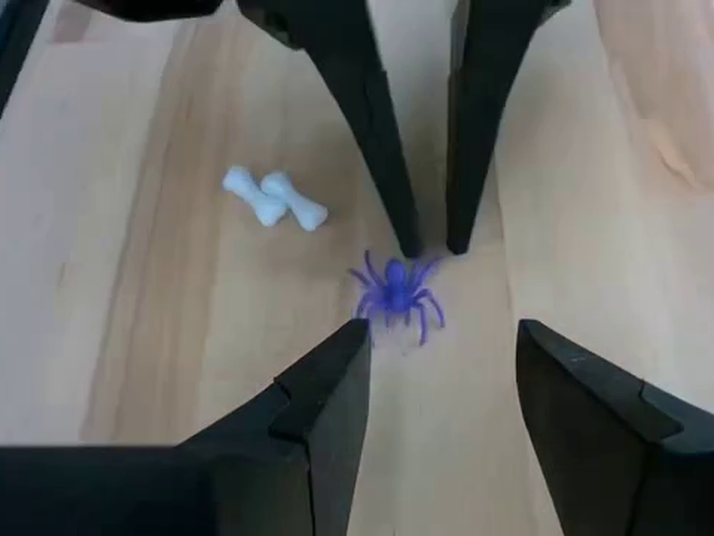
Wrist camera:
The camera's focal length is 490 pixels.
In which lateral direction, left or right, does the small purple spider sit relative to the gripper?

left

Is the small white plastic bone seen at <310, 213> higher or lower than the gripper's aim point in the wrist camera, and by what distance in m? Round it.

up by 0.02 metres

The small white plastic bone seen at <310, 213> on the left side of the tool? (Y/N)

Y

